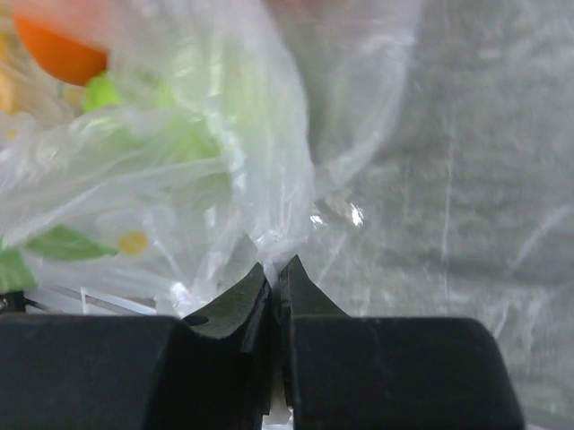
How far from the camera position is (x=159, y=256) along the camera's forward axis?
276 millimetres

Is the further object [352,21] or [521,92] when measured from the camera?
[352,21]

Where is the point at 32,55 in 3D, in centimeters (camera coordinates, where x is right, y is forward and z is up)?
(-16.7, 22.2, 10.1)

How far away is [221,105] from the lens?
220mm

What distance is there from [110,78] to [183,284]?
6.23 inches

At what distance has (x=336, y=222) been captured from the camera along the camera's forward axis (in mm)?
229

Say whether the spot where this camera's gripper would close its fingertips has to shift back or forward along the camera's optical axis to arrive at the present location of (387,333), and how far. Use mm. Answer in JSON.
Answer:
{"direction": "back", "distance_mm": 116}

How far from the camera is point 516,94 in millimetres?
177

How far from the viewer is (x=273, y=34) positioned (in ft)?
0.714

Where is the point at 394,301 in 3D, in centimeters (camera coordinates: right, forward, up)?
(6.3, 22.4, -5.6)

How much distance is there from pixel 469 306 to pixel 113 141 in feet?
0.843

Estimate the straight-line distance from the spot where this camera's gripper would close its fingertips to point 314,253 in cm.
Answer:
9.3

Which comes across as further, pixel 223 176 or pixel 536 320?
pixel 223 176

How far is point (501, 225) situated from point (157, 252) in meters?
0.236

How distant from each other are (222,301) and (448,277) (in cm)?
16.2

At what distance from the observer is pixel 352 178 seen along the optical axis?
219 mm

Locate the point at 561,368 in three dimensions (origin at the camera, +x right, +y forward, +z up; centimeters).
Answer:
(14.8, 19.3, -8.6)

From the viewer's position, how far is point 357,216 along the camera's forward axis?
0.729ft

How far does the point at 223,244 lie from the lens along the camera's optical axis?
257mm

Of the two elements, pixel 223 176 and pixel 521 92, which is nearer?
pixel 521 92

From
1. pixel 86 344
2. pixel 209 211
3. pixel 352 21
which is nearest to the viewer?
pixel 86 344

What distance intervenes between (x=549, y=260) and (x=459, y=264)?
0.144 ft

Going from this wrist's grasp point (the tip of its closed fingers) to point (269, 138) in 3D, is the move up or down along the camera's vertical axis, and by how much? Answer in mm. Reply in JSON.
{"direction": "up", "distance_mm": 65}

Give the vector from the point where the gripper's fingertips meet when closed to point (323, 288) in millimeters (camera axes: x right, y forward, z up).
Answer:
(25, 93, -33)

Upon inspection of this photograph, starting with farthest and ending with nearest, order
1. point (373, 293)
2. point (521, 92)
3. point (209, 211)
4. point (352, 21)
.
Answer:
point (209, 211) > point (373, 293) > point (352, 21) > point (521, 92)

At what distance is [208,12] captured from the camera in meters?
0.219
